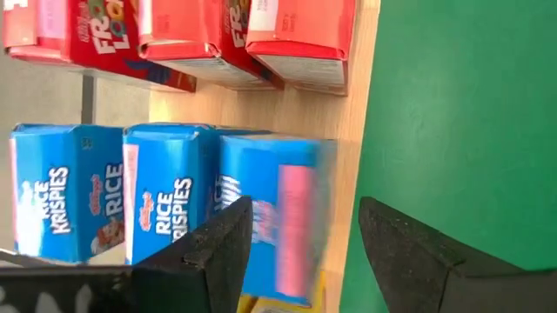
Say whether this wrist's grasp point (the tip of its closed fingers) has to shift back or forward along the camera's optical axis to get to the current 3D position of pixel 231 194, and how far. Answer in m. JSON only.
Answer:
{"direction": "forward", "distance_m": 0.019}

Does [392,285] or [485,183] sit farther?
[485,183]

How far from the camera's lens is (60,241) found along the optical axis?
0.143 meters

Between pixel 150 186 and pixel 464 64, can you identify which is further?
pixel 464 64

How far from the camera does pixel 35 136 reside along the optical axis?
5.43 inches

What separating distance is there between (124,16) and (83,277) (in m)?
0.180

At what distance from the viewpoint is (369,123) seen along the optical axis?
1.181ft

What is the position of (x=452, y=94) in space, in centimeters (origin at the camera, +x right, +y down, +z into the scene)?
(20.5, -7.8, 33.4)

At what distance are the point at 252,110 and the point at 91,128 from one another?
123 millimetres

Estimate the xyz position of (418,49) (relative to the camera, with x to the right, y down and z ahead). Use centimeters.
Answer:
(16.6, -13.3, 33.9)

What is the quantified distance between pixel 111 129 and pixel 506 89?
0.395 m

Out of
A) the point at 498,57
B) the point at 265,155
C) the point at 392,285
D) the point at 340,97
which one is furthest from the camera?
the point at 498,57

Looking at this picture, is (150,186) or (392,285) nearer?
(392,285)

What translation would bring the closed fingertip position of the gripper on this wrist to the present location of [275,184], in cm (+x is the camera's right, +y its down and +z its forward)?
(-1.2, -0.9, 0.7)

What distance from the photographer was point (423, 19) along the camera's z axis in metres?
0.335

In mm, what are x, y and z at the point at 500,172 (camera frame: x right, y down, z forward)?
(259, 16, 329)

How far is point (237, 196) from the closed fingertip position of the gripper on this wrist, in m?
0.033

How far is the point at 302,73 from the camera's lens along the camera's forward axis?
0.148 m

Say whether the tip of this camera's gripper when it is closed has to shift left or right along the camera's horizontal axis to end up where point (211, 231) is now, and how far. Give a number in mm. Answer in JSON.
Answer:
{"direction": "left", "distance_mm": 29}

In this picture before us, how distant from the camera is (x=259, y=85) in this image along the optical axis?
202mm

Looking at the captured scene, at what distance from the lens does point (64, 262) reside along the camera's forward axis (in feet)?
0.475

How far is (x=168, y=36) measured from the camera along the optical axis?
0.391ft

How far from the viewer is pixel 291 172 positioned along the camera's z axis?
0.376ft

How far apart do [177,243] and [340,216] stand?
18.3cm

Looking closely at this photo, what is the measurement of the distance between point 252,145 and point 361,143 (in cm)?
13.1

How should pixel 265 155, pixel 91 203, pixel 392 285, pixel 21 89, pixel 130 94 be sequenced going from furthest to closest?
pixel 21 89 → pixel 130 94 → pixel 91 203 → pixel 265 155 → pixel 392 285

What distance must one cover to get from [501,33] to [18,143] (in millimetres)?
443
